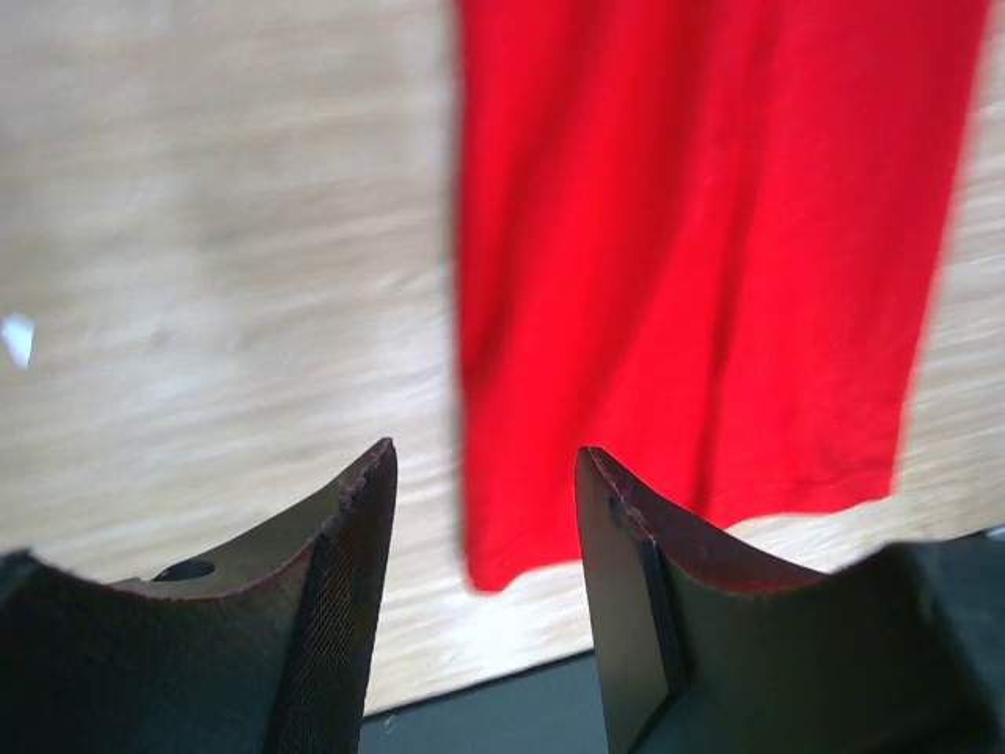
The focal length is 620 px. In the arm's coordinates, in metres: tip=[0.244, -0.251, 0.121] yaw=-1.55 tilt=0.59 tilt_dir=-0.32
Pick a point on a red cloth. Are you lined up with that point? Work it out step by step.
Red cloth: pixel (707, 184)
Where the gripper would land: (432, 337)
Gap right in the image ≈ 0.113 m
Gap up in the image ≈ 0.061 m
Image right, in the arm's axes = (cos(yaw), sin(yaw)) = (cos(-1.55), sin(-1.55)) = (0.021, -1.000)
Image up, in the arm's axes = (-sin(yaw), cos(yaw)) = (1.000, 0.021)
Move = gap right × image right + gap up × image up = 0.113 × (0.021, -1.000) + 0.061 × (1.000, 0.021) = (0.063, -0.112) m
Goal = tip + move = (0.244, -0.251) + (0.063, -0.112) = (0.307, -0.363) m
Distance to move = √(0.063² + (-0.112)²) = 0.129 m
Lined up (within 0.02 m)? 0.129 ≥ 0.02, so no
